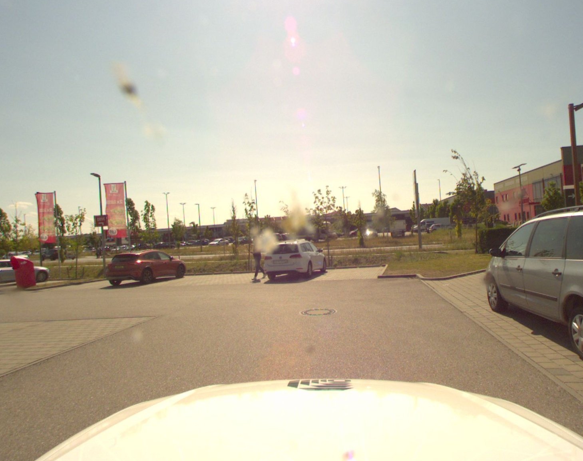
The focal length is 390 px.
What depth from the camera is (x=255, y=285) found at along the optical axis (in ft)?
44.3

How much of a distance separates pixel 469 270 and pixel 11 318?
43.2 feet

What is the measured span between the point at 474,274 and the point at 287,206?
44008 millimetres

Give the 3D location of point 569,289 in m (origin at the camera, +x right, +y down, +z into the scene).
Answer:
(3.24, 0.68, 4.32)

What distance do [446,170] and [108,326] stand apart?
19.7m

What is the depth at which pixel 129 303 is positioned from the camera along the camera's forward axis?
1077cm

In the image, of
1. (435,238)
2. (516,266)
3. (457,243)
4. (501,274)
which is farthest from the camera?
(435,238)

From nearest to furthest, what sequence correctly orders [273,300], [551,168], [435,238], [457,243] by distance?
1. [273,300]
2. [457,243]
3. [435,238]
4. [551,168]

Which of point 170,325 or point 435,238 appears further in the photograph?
point 435,238

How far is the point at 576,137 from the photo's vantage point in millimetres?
14442

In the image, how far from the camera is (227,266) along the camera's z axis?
94.2ft

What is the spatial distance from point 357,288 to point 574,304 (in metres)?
6.65

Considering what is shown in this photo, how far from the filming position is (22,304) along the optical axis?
12.4m

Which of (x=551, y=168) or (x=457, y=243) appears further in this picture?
(x=551, y=168)

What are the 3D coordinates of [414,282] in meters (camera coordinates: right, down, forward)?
(3.66, 1.52, 11.24)

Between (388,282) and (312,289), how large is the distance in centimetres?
252

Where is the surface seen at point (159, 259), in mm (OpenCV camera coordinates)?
(-6158, 1351, 18662)

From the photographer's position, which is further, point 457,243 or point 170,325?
point 457,243

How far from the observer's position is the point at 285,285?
42.5ft

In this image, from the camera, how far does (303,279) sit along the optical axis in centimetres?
1447

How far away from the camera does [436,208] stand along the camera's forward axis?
2888 inches

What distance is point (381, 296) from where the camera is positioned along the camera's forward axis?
917cm

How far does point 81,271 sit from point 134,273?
20.4 metres
